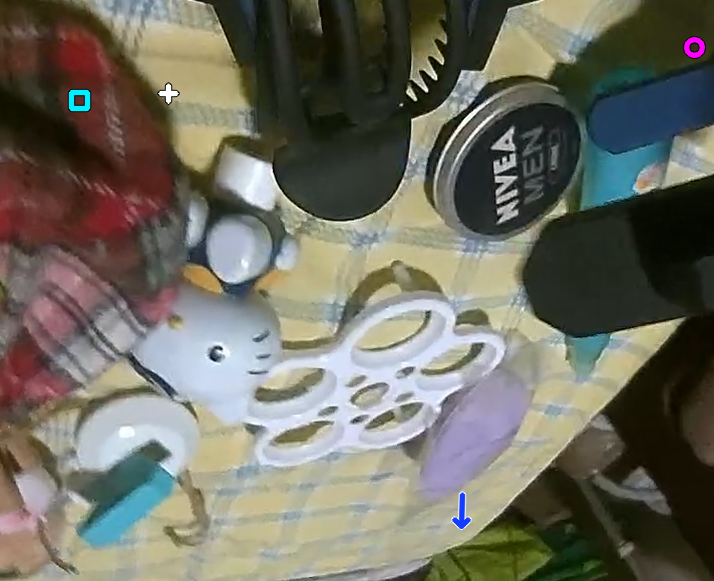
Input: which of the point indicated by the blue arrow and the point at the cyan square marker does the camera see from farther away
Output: The point indicated by the blue arrow.
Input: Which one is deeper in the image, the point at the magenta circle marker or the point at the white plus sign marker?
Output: The point at the magenta circle marker.
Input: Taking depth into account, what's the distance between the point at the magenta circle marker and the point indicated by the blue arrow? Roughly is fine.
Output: 15 in.
